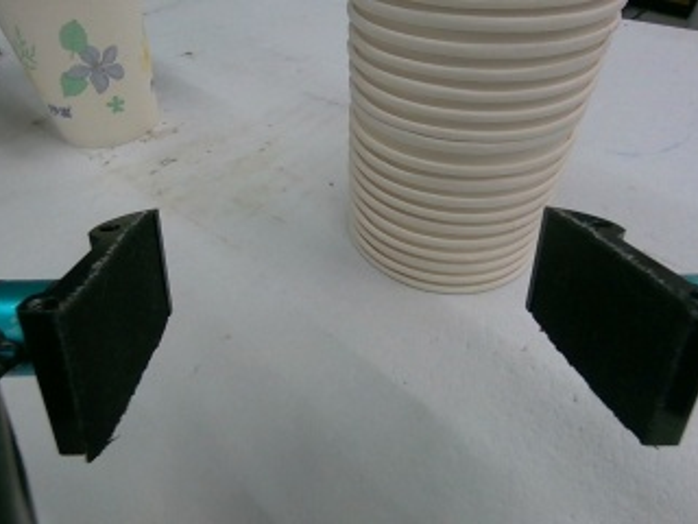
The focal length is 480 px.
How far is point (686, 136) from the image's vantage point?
0.815 feet

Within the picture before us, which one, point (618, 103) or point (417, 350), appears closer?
point (417, 350)

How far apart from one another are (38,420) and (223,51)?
0.925ft

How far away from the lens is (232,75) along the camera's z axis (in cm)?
30.2

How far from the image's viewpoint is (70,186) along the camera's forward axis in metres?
0.212

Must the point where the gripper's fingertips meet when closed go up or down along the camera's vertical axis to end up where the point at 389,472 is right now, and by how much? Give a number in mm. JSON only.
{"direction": "down", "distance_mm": 48}

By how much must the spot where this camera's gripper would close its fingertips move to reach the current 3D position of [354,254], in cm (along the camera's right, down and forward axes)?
(0.2, -0.9, 6.9)

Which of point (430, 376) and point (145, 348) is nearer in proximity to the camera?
point (145, 348)

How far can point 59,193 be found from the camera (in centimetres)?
20.8

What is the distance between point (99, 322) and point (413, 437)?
0.293ft

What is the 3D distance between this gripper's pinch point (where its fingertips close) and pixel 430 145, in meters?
0.049

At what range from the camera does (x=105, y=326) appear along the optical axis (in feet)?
0.251

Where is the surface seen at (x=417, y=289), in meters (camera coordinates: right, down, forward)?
(0.024, 0.010, 0.170)

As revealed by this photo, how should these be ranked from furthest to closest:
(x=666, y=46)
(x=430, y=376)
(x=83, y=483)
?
(x=666, y=46)
(x=430, y=376)
(x=83, y=483)

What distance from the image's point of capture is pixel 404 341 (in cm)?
15.3

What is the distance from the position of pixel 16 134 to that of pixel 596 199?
0.969 ft

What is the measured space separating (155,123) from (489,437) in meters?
0.226

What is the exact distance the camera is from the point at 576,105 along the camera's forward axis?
13.3 centimetres

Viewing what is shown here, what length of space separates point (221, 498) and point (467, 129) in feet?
0.375

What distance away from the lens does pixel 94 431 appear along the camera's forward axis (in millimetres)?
71

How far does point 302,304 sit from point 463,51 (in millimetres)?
92

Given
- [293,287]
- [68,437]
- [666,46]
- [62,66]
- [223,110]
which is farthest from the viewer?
[666,46]

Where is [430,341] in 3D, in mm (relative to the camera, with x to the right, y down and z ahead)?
(26, 25, 154)

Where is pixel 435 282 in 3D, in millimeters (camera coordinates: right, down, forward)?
(29, 7, 166)

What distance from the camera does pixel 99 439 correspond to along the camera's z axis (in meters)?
0.073

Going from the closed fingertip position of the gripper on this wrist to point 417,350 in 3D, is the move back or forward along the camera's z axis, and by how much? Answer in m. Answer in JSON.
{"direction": "forward", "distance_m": 0.039}

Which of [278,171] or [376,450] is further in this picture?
[278,171]
